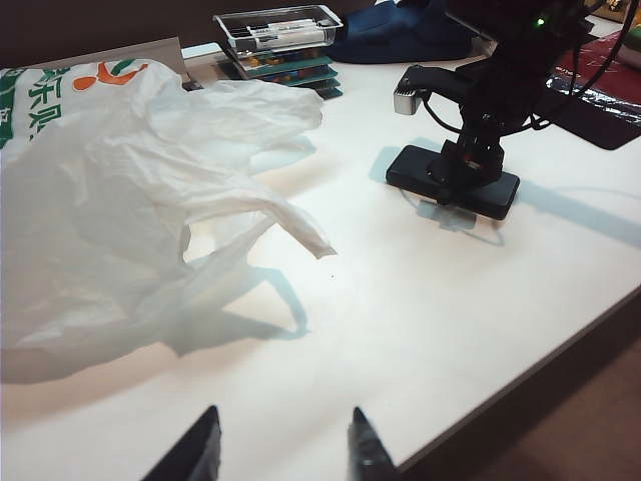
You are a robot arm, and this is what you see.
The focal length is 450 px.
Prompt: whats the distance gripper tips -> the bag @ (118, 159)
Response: 23.0 cm

